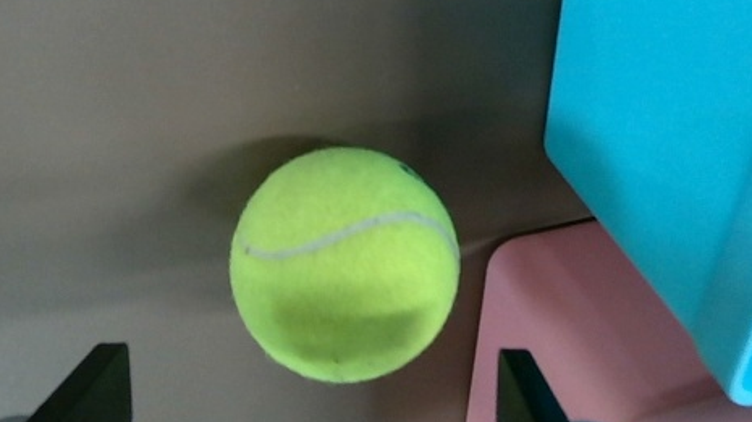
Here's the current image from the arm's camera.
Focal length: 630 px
The real-world width of the tennis ball is close to 2.5in.
The tennis ball sits 6.2in from the camera.
